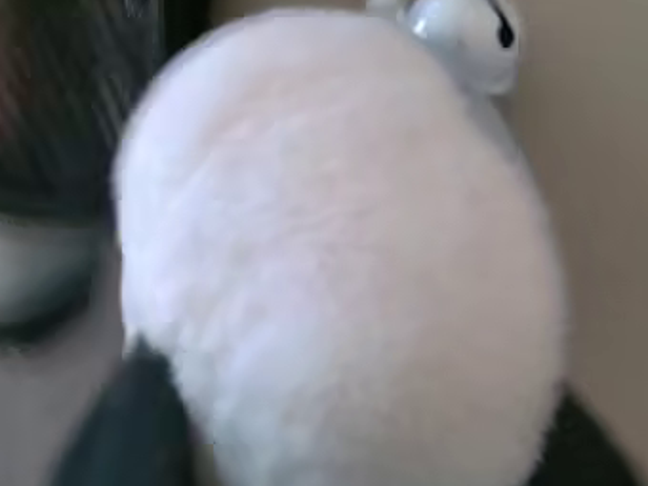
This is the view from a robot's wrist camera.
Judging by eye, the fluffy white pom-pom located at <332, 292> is 0.09 metres from the camera.
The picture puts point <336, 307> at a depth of 0.09 metres.
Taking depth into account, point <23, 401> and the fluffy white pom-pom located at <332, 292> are 0.22 metres apart.
